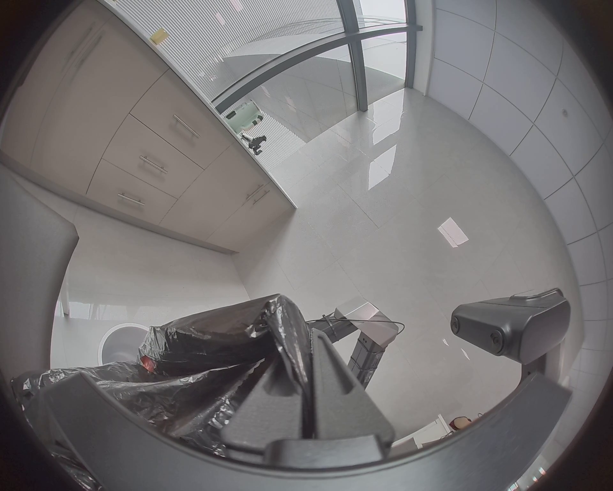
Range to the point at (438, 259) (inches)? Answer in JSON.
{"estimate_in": 37.5}

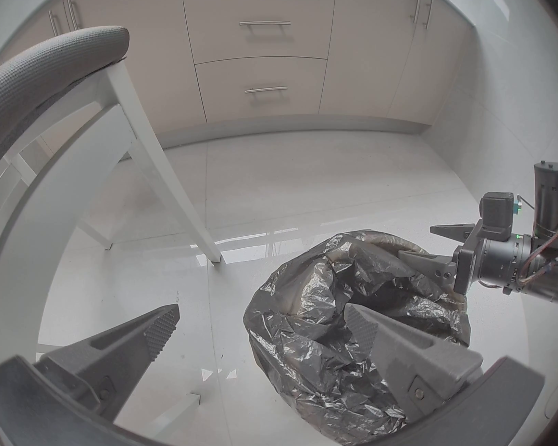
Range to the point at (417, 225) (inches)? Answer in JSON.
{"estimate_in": 21.0}

